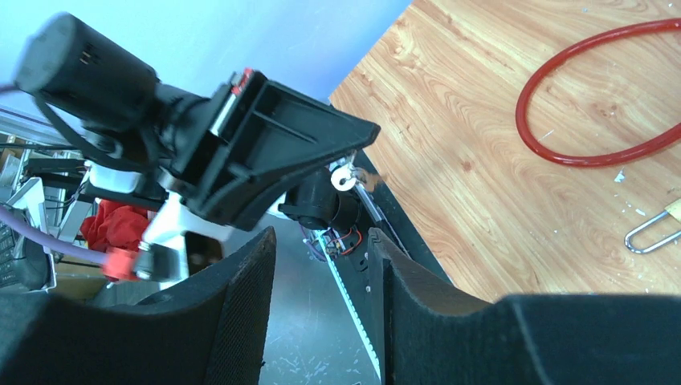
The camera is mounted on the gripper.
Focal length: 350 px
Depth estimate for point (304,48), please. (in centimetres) Its depth is about 68.7cm.
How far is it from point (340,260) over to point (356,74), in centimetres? approx 37.5cm
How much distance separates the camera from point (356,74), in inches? 27.8in.
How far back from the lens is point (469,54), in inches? Its depth is about 21.4in.
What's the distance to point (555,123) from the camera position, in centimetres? It's roughly 43.3cm from the lens.
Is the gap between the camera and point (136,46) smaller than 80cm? yes
